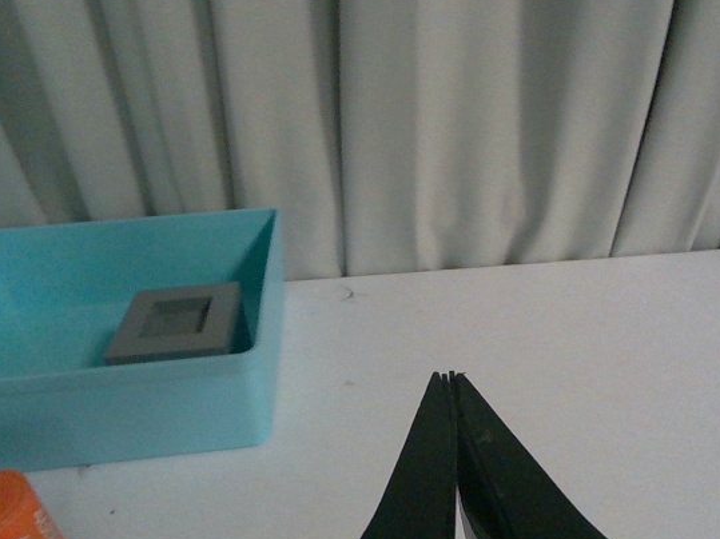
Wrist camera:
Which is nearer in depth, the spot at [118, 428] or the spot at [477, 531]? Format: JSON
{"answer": "spot at [477, 531]"}
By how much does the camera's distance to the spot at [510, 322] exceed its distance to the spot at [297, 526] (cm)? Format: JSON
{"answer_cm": 16.7}
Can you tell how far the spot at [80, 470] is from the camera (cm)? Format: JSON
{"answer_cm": 41.4}
